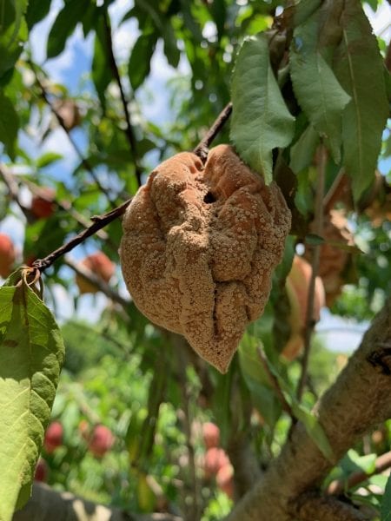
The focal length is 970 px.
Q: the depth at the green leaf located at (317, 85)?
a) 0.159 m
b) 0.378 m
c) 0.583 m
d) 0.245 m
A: b)
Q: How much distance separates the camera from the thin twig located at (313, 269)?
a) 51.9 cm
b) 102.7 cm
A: a)
